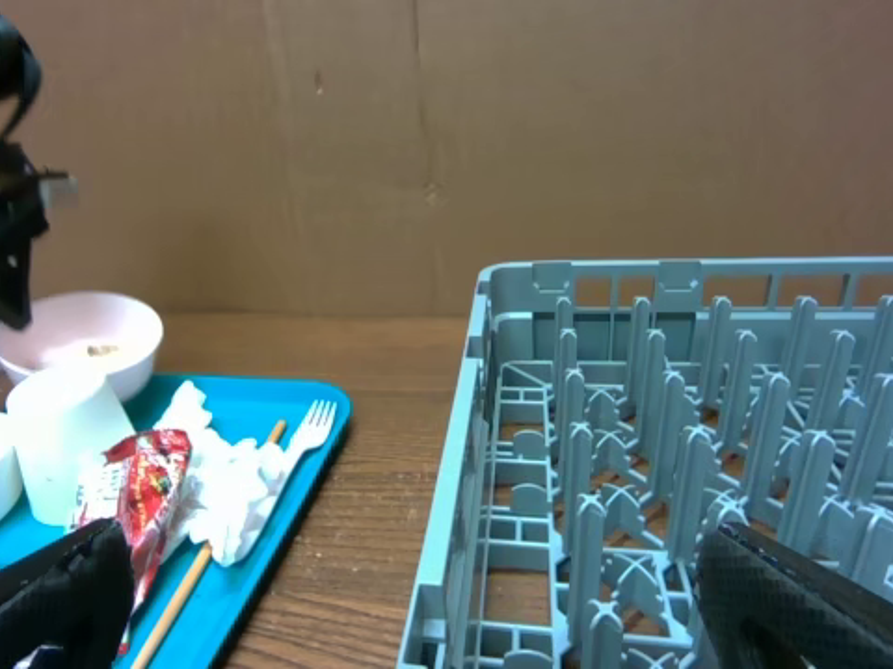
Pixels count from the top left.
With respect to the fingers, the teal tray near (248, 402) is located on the left.
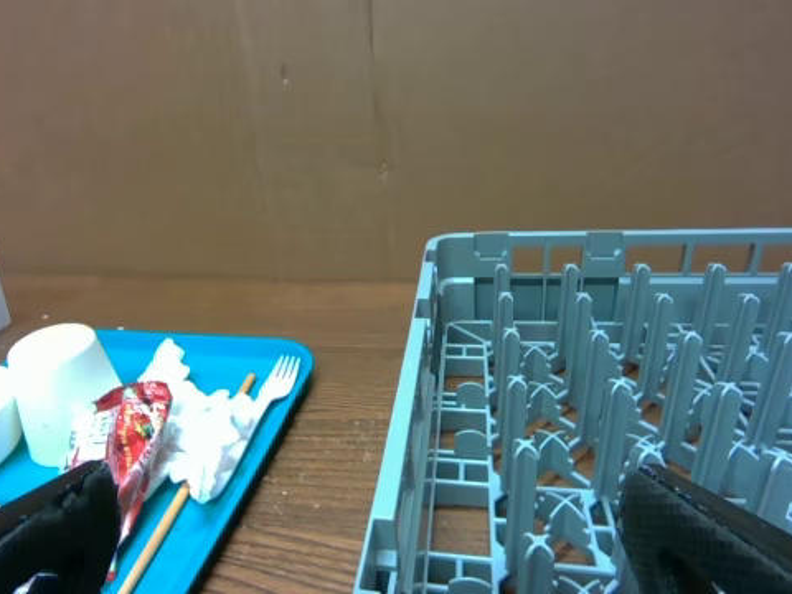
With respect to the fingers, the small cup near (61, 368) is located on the left.
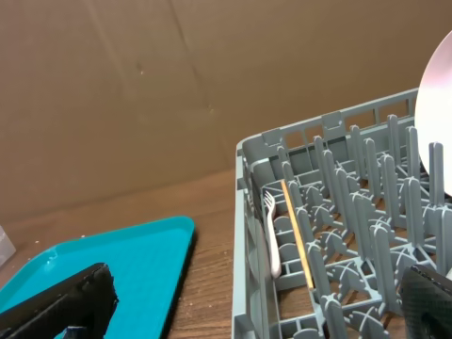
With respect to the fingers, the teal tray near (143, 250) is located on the left.
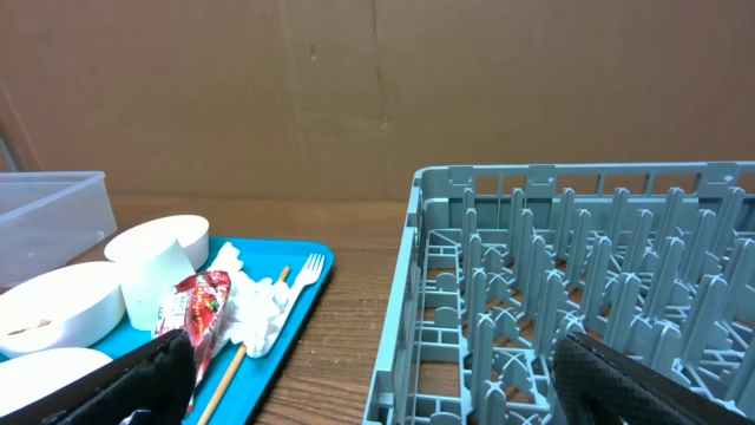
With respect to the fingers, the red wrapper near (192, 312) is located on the left.
